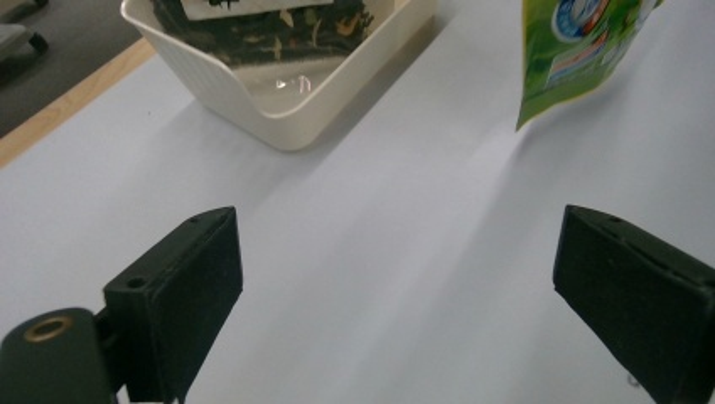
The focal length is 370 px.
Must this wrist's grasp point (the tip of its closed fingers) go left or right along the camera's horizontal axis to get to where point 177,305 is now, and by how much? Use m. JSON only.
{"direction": "left", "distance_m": 0.043}

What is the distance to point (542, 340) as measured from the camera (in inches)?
7.95

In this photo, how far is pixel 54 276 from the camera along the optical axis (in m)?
0.25

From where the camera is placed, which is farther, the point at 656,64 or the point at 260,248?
the point at 656,64

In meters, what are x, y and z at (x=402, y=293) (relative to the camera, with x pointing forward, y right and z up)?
(0.223, 0.027, -0.056)

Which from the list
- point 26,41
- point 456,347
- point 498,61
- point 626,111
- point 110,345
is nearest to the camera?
point 110,345

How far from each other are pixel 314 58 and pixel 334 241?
15.4 cm

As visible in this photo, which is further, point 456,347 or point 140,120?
point 140,120

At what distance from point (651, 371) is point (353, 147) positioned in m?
0.23

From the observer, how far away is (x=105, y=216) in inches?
10.78

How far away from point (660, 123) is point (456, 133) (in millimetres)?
144

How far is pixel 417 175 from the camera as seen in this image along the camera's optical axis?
262 mm

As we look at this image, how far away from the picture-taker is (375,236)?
0.24 metres

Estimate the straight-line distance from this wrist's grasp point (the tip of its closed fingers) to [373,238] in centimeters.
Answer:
13.0

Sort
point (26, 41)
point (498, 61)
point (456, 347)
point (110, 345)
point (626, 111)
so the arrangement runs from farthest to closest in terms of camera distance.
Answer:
1. point (26, 41)
2. point (498, 61)
3. point (626, 111)
4. point (456, 347)
5. point (110, 345)

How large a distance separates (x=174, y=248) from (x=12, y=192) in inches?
12.92

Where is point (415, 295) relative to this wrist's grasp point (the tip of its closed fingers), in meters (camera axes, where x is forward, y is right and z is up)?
(0.108, 0.025, -0.049)

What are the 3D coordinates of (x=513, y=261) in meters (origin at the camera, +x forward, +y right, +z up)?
(0.225, 0.096, -0.037)

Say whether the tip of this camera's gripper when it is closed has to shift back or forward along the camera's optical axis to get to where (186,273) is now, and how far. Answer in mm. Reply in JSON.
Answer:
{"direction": "back", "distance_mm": 42}

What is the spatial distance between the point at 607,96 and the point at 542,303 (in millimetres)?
177

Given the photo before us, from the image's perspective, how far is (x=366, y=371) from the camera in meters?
0.20

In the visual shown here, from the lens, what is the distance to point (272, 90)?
31.5cm

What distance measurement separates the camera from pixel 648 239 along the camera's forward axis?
0.242 feet

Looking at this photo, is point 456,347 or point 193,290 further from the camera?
point 456,347

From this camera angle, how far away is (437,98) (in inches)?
11.66

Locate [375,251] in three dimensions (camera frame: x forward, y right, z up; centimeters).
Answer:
(23.8, 1.1, -3.2)

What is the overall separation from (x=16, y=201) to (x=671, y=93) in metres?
0.52
